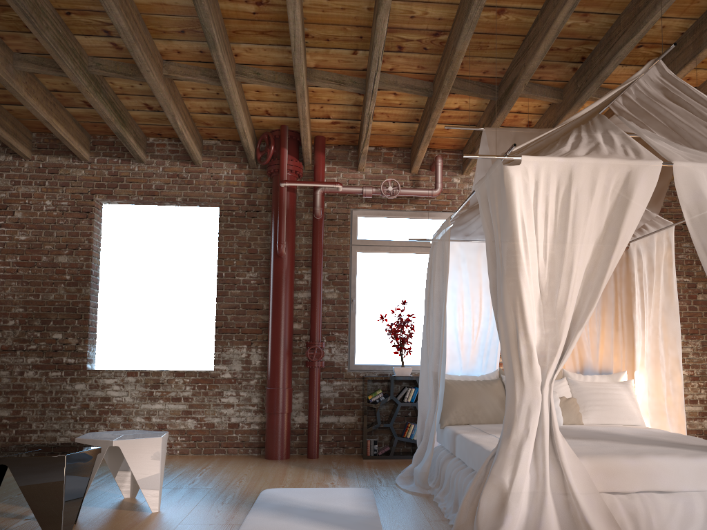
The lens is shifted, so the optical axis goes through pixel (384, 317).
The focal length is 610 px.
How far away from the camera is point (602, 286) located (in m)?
3.18

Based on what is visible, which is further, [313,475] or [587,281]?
[313,475]

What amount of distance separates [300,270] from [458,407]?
2530 millimetres

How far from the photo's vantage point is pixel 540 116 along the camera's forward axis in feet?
19.7

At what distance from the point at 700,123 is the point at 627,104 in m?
0.46

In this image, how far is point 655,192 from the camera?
4.69 metres

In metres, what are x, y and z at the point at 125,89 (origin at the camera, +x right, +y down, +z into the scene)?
(-2.34, -2.06, 5.49)

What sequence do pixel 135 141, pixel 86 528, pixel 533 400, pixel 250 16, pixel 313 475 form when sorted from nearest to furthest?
pixel 533 400 → pixel 86 528 → pixel 250 16 → pixel 313 475 → pixel 135 141

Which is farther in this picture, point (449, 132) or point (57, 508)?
point (449, 132)

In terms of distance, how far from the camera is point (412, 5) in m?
4.28

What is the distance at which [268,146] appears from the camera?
20.7 feet

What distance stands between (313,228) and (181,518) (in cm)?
343

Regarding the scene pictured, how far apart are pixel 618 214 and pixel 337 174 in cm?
401

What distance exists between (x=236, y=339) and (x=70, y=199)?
2.29m

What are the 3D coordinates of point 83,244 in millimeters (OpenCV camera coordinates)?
(-3159, -768, 6406)

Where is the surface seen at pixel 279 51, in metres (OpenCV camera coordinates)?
(-0.84, -2.13, 4.87)

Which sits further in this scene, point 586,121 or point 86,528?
point 586,121

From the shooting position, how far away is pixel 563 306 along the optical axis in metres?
3.17

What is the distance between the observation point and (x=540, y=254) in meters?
3.23

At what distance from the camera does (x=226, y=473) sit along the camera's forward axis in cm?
539

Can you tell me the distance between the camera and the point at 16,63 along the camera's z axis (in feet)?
16.1

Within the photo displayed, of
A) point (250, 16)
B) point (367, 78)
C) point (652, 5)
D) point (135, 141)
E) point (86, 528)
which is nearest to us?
point (86, 528)

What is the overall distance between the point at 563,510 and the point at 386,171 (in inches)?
180
